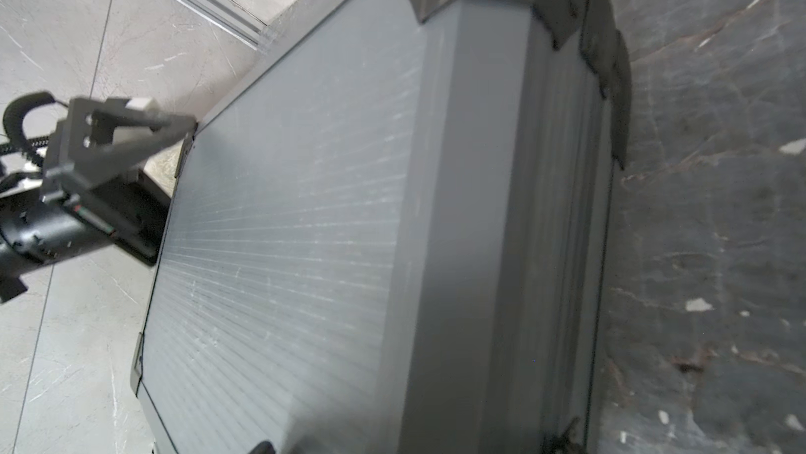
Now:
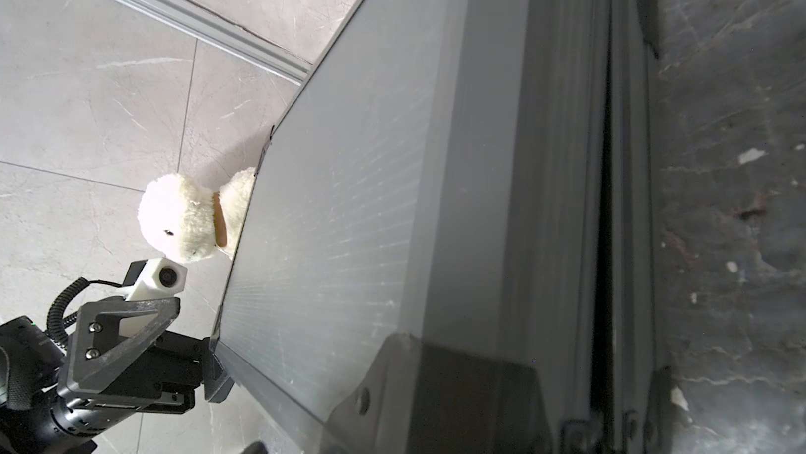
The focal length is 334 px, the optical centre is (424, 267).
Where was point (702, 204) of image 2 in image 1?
[644, 339]
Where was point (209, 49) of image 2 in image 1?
out of view
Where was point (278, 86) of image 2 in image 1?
[223, 42]
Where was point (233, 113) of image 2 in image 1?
[162, 65]
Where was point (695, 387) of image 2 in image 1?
out of view
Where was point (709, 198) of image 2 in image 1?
[652, 335]
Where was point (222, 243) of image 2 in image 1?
hidden
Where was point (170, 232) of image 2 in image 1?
hidden
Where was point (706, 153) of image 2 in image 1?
[656, 287]
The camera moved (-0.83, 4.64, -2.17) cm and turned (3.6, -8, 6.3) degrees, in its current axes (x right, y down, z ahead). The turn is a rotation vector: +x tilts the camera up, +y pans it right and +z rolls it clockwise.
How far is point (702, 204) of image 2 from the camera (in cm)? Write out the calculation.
In image 1: (644, 339)
Lens distortion: small
Without the rotation = (644, 339) rotated by (-3.6, 8, -6.3) degrees = (731, 340)
Shift in y = 340 - 204 = 136 px
Pixels from centre = 340 - 267 = 73 px
Depth = (focal length * move down - pixels from centre * move ahead) / shift = (334 * 4.64 - 73 * (-2.17)) / 136 = (1549.76 - (-158.41)) / 136 = 1708.17 / 136 = 12.6 cm
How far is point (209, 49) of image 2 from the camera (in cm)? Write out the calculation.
In image 1: out of view, so can't triangulate
Depth ~ 58.9 cm
